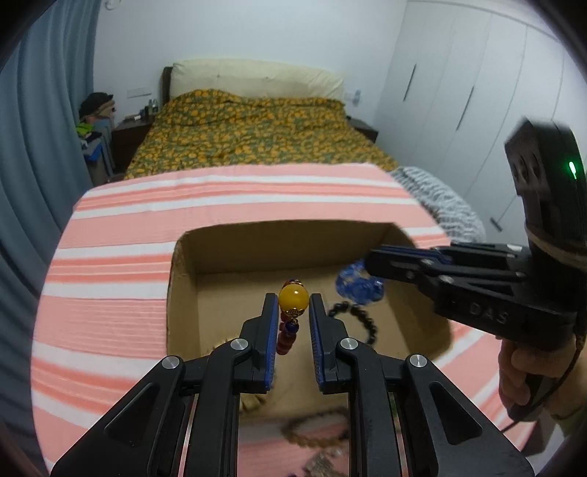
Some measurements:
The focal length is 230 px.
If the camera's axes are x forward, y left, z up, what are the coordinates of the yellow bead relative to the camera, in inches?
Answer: (4.6, 0.0, -1.1)
